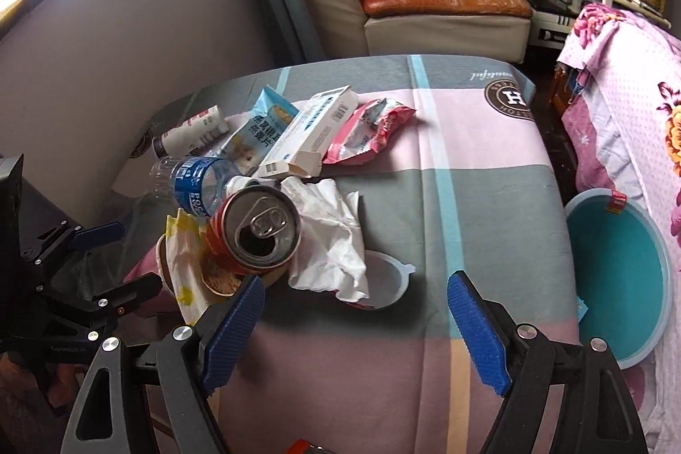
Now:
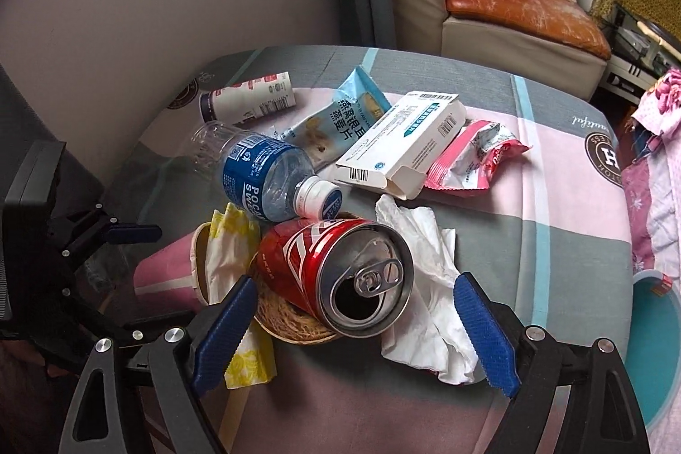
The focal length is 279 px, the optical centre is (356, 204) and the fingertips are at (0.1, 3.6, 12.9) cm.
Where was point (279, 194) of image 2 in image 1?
[215, 195]
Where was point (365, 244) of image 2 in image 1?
[255, 202]
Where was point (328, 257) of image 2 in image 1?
[227, 215]
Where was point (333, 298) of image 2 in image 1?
[238, 243]
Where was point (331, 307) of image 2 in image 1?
[239, 249]
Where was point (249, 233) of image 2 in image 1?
[198, 229]
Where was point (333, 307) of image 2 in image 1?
[241, 249]
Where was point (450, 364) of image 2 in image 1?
[348, 286]
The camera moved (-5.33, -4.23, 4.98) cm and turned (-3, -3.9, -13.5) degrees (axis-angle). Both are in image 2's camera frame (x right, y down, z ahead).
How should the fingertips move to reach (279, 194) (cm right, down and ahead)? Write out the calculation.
Same point in image 1: (215, 195)
Lens distortion: too large to triangulate
Estimated depth ≈ 19.3 cm
Right of the camera = (x − centre x) × depth / focal length = (279 − 356) × 19.3 / 279 = -5.3 cm
Down from the camera = (y − centre y) × depth / focal length = (194 − 204) × 19.3 / 279 = -0.7 cm
From the fingertips = (right, down, depth) − fingertips = (-5.3, -0.7, 19.3) − (0.1, 3.6, 12.9) = (-5.4, -4.3, 6.4) cm
If I closed now, would that point be between the fingertips? no
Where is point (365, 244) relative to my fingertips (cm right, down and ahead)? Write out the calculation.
Same point in image 1: (255, 202)
Lens distortion: small
With the camera's turn undone = (255, 202) rotated by (3, 3.9, 13.5) degrees = (280, 167)
Parallax in x = 280 − 365 = -85 px
Pixels from centre = 280 − 356 = -76 px
Depth = (focal length × move right − pixels from centre × move ahead) / parallax = (279 × (-5.33) − (-76) × 4.98) / (-85) = (-1487.07 − (-378.48)) / (-85) = -1108.59 / (-85) = 13.0 cm
Right of the camera = (x − centre x) × depth / focal length = (365 − 356) × 13.0 / 279 = 0.4 cm
Down from the camera = (y − centre y) × depth / focal length = (244 − 204) × 13.0 / 279 = 1.9 cm
From the fingertips = (right, down, depth) − fingertips = (0.4, 1.9, 13.0) − (0.1, 3.6, 12.9) = (0.3, -1.7, 0.1) cm
If I closed now, would that point be between the fingertips? maybe
